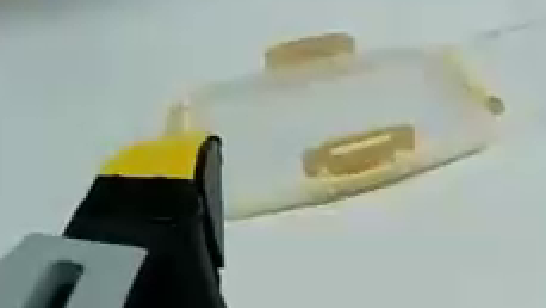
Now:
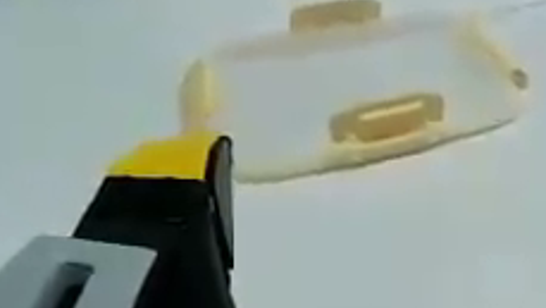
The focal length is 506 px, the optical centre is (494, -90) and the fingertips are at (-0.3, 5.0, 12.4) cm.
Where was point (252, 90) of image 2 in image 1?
[230, 128]
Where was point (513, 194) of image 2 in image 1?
[488, 220]
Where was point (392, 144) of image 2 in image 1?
[364, 177]
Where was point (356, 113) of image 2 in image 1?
[328, 147]
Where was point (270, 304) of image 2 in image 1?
out of view
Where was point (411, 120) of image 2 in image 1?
[381, 152]
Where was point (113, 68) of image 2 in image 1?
[98, 110]
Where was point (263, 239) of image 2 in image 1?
[246, 275]
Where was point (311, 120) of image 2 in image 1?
[285, 156]
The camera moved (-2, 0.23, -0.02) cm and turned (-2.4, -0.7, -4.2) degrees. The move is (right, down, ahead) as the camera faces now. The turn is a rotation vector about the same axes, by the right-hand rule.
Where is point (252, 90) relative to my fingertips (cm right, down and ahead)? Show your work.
Match in image 1: (230, 128)
Lens distortion: too large to triangulate
Depth by eye ≈ 26.0 cm
Right of the camera ≈ -14.2 cm
Down from the camera ≈ 10.5 cm
From the fingertips = (right, down, depth) - fingertips = (-14.2, 10.5, 26.0) - (-0.3, 5.0, 12.4) = (-13.9, 5.5, 13.6) cm
Is that point where the fingertips would close? no
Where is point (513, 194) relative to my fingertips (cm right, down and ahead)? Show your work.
Match in image 1: (488, 220)
Lens distortion: too large to triangulate
Depth by eye ≈ 22.4 cm
Right of the camera ≈ 1.0 cm
Down from the camera ≈ 14.1 cm
From the fingertips = (right, down, depth) - fingertips = (1.0, 14.1, 22.4) - (-0.3, 5.0, 12.4) = (1.3, 9.1, 10.0) cm
Is that point where the fingertips would close? no
